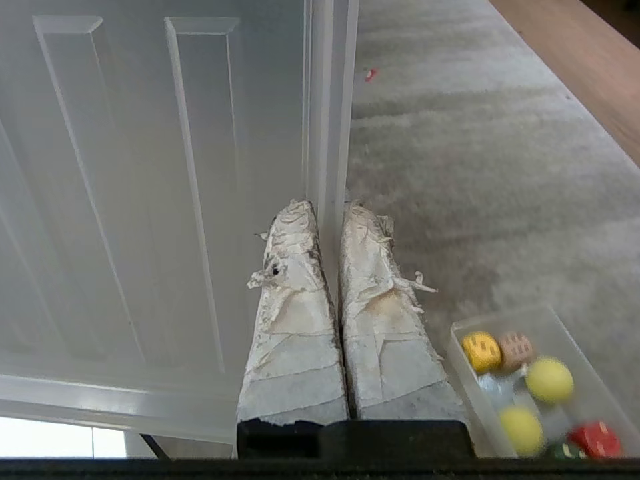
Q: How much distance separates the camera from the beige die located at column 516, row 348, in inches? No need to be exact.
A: 26 inches
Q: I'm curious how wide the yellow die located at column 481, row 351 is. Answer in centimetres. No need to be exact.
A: 5 centimetres
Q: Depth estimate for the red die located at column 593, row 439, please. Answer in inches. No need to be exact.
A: 23 inches
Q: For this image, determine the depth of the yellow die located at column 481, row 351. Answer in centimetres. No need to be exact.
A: 67 centimetres
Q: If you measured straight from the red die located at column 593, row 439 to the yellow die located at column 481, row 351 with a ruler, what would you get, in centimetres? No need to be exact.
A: 18 centimetres
